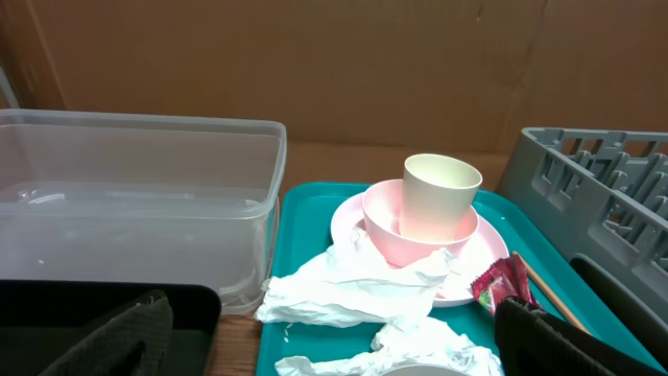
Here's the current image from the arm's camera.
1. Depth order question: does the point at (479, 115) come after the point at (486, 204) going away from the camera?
Yes
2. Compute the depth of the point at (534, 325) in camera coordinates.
About 7.8 cm
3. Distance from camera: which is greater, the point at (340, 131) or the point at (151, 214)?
The point at (340, 131)
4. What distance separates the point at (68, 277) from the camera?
About 26.8 cm
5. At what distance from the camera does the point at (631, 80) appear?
About 56.1 cm
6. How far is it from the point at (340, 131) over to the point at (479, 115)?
About 24.1 cm
